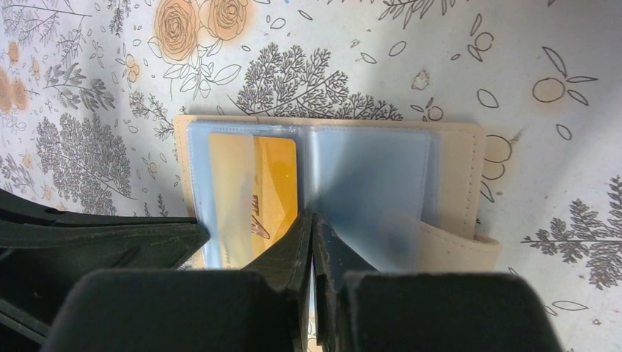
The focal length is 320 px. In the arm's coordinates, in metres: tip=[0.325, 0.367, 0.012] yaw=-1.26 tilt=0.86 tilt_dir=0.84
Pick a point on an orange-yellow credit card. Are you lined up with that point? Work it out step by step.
Orange-yellow credit card: pixel (275, 186)
Where the gripper would land, going straight down: (318, 215)
Gap right in the picture ≈ -0.021 m
Gap up in the picture ≈ 0.014 m
Picture right, in the arm's axes = (cos(yaw), sin(yaw)) = (cos(-1.26), sin(-1.26)) = (0.306, -0.952)
Picture up, in the arm's axes = (-sin(yaw), cos(yaw)) = (0.952, 0.306)
Move = gap right × picture right + gap up × picture up = -0.021 × (0.306, -0.952) + 0.014 × (0.952, 0.306) = (0.007, 0.024) m
Goal = tip + move = (0.325, 0.367) + (0.007, 0.024) = (0.332, 0.391) m
Distance to move = √(0.007² + 0.024²) = 0.025 m
Lined up (within 0.02 m)? 0.025 ≥ 0.02, so no
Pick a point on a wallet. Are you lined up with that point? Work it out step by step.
Wallet: pixel (389, 174)
Where the gripper would land, going straight down: (318, 215)
Gap right in the picture ≈ 0.035 m
Gap up in the picture ≈ 0.023 m
Picture right, in the arm's axes = (cos(yaw), sin(yaw)) = (cos(-1.26), sin(-1.26)) = (0.306, -0.952)
Picture up, in the arm's axes = (-sin(yaw), cos(yaw)) = (0.952, 0.306)
Move = gap right × picture right + gap up × picture up = 0.035 × (0.306, -0.952) + 0.023 × (0.952, 0.306) = (0.033, -0.026) m
Goal = tip + move = (0.325, 0.367) + (0.033, -0.026) = (0.358, 0.341) m
Distance to move = √(0.033² + (-0.026)²) = 0.042 m
Lined up (within 0.02 m)? 0.042 ≥ 0.02, so no
